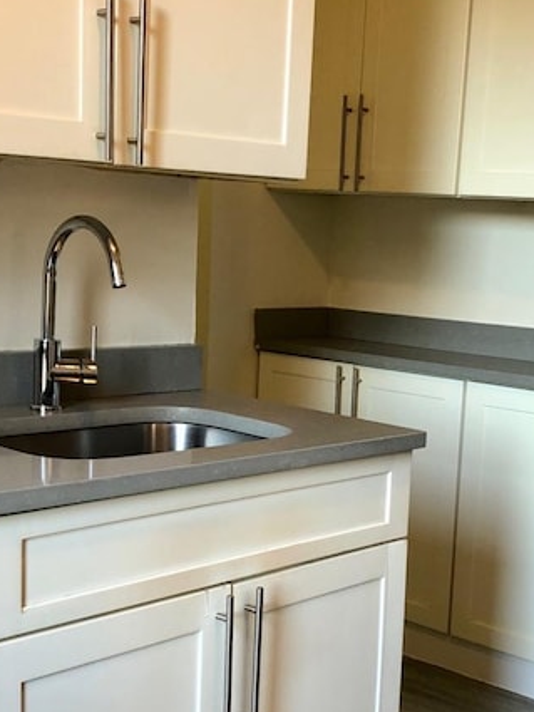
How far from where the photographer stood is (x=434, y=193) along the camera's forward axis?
131 inches

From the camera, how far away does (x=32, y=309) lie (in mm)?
2201

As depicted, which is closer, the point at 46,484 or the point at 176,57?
the point at 46,484

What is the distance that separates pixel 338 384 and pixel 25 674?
79.6 inches

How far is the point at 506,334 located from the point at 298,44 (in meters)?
1.54

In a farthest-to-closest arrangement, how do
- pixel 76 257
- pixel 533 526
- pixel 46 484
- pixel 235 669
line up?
pixel 533 526 > pixel 76 257 > pixel 235 669 > pixel 46 484

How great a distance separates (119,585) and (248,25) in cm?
101

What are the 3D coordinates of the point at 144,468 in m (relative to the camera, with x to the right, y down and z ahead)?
(-0.17, 0.16, 1.66)

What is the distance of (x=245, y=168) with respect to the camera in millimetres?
2113

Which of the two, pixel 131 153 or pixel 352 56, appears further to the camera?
pixel 352 56

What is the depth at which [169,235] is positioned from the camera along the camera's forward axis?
2434 mm

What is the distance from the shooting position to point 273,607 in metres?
1.86

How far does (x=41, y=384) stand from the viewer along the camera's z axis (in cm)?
211

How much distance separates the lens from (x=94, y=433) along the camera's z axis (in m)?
2.16

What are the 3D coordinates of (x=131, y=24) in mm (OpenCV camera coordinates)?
(-212, -522, 1902)

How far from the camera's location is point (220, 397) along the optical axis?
2346mm

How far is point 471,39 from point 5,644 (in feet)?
7.52

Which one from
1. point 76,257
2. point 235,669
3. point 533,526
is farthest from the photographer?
point 533,526

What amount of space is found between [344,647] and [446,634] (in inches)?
52.4

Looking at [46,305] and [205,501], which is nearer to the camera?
[205,501]

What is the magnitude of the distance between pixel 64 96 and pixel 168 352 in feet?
2.31

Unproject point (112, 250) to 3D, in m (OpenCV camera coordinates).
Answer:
(-0.26, -0.18, 2.00)

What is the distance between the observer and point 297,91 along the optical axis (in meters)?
2.16
